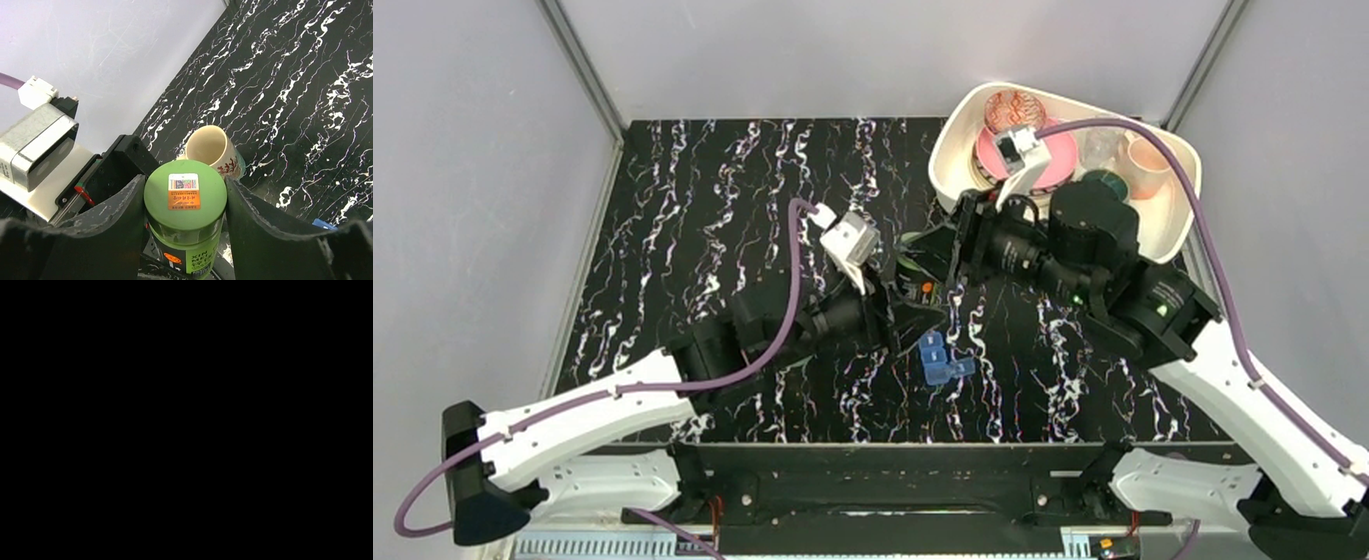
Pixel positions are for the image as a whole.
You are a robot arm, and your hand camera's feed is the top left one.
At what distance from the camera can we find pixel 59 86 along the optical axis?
0.64 m

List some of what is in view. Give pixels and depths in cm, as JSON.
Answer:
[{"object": "empty beige mug", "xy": [213, 153], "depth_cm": 50.5}]

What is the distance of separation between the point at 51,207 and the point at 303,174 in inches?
17.83

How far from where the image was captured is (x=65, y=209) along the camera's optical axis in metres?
0.15

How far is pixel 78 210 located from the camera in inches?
6.32

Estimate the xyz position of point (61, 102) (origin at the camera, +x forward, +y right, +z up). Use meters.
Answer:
(0.148, -0.083, 0.026)

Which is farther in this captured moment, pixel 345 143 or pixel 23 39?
pixel 23 39

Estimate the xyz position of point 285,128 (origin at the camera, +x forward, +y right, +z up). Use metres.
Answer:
(0.523, 0.222, 0.032)

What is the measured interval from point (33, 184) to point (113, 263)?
8.8cm

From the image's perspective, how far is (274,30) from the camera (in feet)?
2.17

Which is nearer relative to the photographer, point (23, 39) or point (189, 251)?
point (189, 251)

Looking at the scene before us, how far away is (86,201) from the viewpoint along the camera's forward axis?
0.17 metres

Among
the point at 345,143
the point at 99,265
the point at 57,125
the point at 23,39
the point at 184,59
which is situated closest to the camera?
the point at 99,265

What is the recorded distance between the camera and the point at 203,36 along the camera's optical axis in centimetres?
82.1

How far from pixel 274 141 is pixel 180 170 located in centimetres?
43.4

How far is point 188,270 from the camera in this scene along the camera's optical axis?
15.8 cm

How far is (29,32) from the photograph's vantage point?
0.55 meters

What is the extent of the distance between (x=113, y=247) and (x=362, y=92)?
565mm
